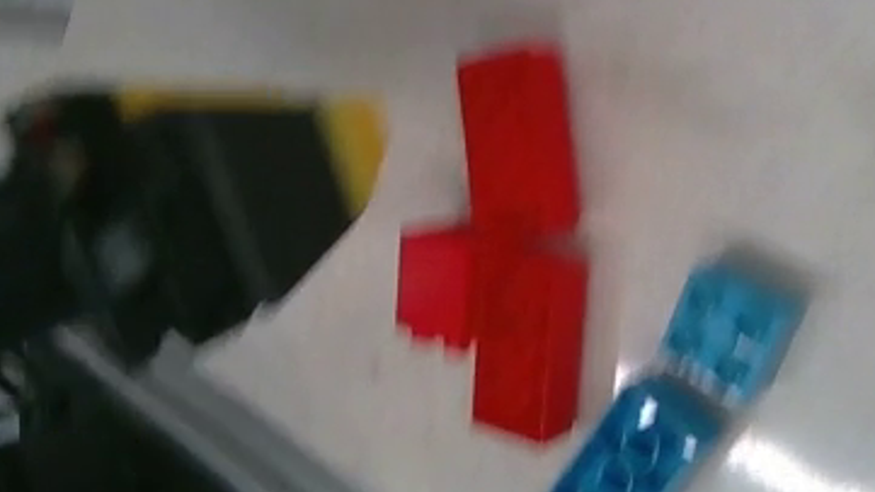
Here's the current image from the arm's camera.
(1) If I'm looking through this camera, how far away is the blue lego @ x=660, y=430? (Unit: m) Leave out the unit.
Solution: 0.300
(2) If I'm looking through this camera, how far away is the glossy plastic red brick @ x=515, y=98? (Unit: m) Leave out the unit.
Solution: 0.324
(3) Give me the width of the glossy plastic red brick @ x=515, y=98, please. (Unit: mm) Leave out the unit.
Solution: 36
